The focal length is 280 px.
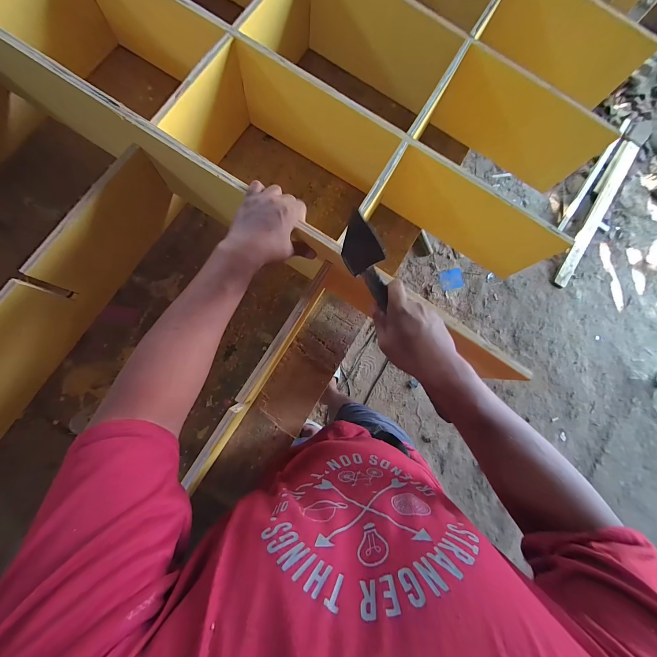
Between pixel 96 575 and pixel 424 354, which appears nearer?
pixel 96 575

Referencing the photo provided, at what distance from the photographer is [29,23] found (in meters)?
0.576

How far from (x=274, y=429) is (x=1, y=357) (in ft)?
1.603

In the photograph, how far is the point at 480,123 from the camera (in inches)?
30.27

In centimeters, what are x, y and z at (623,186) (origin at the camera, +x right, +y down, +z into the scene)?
(201.5, -96.9, 194.1)

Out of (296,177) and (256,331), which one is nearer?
(256,331)

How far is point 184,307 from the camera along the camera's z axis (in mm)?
337

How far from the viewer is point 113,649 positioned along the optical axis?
0.166 metres

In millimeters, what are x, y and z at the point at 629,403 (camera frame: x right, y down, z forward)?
(1796, 448, 1692)

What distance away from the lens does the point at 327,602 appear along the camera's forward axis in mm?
194

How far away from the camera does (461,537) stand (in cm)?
24.6

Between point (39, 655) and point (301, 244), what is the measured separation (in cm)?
46.5

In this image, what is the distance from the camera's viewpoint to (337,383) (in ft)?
4.766

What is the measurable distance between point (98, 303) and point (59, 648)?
601 mm

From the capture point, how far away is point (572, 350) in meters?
1.720

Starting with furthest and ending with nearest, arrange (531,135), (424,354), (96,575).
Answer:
(531,135) > (424,354) > (96,575)

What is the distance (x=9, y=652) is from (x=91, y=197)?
0.547m

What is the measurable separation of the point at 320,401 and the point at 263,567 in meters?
1.313

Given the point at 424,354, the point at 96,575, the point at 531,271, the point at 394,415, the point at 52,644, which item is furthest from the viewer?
the point at 531,271

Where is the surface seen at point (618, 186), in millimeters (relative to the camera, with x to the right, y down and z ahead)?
(1960, -957, 1916)

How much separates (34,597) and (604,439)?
237.9cm

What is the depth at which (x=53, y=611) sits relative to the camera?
17.2 cm

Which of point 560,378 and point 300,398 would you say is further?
point 560,378
